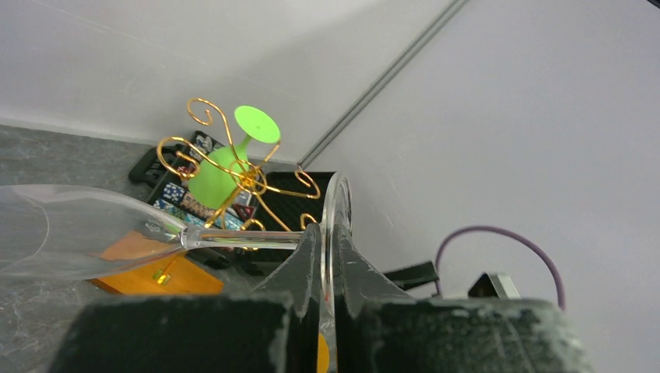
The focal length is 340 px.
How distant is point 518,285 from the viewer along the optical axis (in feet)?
2.62

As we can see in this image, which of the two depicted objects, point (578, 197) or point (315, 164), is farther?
point (315, 164)

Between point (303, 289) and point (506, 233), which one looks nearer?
point (303, 289)

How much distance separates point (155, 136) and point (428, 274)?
2.457 feet

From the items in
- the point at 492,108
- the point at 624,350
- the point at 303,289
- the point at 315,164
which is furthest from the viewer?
the point at 315,164

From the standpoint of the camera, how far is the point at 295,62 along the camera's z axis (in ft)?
2.79

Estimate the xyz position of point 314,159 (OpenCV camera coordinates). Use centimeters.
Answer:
(-7.4, -10.1, 122.0)

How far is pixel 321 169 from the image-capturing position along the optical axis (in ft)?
3.94

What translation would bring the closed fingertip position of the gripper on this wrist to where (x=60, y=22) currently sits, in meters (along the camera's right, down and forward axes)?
(-0.448, -0.288, 0.395)

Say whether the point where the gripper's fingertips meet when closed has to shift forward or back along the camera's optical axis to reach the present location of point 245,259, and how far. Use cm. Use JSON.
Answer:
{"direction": "forward", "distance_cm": 55.0}

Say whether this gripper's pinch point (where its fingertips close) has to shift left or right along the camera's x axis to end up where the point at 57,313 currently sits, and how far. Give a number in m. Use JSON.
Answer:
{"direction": "left", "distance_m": 0.400}

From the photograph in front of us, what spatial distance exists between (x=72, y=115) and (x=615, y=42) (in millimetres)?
1149

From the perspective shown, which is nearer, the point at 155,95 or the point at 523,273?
the point at 155,95

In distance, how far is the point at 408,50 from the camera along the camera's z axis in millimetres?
1004

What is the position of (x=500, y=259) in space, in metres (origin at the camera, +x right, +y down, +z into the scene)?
(0.408, 0.180, 0.829)

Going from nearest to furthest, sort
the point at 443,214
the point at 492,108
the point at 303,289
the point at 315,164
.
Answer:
the point at 303,289 < the point at 492,108 < the point at 443,214 < the point at 315,164

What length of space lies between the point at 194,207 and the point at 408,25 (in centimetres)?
74.3

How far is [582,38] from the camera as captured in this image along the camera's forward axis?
749mm

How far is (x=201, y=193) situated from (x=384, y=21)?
661 mm

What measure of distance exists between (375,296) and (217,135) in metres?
0.94

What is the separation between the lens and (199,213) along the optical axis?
68.9 cm

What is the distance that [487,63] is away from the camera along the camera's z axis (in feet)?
2.86

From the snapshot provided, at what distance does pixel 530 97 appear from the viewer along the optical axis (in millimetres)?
807

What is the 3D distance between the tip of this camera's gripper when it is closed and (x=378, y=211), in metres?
0.91

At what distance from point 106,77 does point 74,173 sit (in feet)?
0.65

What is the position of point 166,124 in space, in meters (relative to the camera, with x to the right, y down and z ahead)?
(-0.411, -0.153, 0.816)

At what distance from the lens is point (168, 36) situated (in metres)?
0.65
